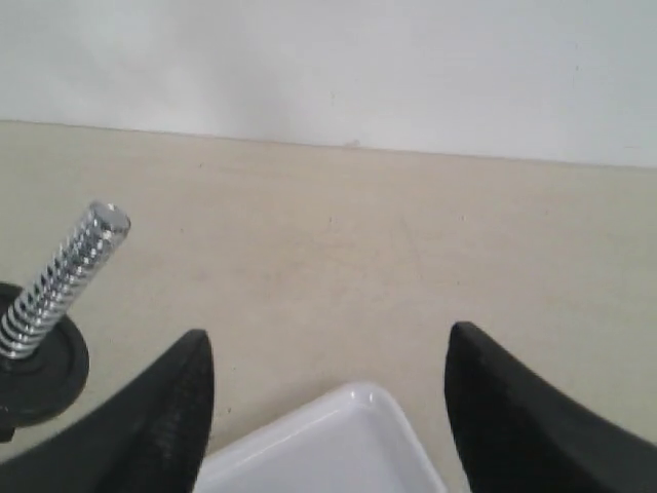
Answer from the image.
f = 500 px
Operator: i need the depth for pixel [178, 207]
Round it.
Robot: 57 cm.
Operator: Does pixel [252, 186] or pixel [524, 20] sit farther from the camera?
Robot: Pixel [252, 186].
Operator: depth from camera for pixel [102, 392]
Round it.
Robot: 41 cm.
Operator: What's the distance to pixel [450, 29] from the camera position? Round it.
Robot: 46 cm.
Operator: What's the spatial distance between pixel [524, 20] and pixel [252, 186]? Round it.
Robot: 32 cm.
